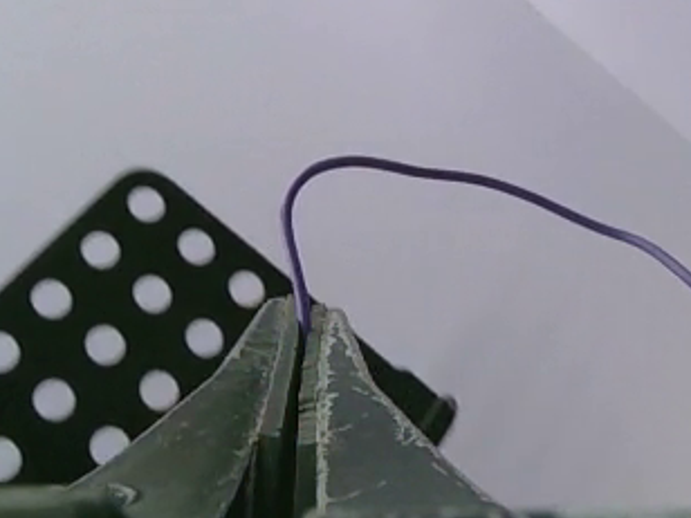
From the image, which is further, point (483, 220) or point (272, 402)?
point (483, 220)

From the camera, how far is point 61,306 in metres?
0.53

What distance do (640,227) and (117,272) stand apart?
637 millimetres

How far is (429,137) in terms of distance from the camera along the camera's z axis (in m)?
0.91

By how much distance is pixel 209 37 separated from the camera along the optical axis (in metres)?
0.86

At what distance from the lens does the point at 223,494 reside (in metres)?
0.08

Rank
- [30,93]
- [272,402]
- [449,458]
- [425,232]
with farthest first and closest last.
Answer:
1. [425,232]
2. [449,458]
3. [30,93]
4. [272,402]

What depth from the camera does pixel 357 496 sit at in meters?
0.08

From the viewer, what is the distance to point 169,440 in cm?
9.2

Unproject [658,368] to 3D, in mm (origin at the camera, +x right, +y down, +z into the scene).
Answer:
(331, 115, 932)

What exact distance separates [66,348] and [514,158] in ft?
1.87

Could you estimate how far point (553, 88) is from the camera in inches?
38.87

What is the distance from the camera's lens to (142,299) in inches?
21.63

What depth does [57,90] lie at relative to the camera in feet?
2.60

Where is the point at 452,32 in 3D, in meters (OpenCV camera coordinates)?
(0.119, -0.254, 0.961)

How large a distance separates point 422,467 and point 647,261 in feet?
3.09

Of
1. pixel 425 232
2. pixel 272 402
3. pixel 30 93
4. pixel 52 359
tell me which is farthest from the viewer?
pixel 425 232

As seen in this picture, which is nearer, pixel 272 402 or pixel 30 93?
pixel 272 402

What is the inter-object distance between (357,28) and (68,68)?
0.30m

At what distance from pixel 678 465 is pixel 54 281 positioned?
667mm

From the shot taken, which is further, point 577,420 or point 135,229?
point 577,420

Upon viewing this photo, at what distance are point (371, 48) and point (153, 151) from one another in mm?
264

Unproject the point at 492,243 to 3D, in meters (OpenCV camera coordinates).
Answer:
(0.153, -0.018, 0.912)
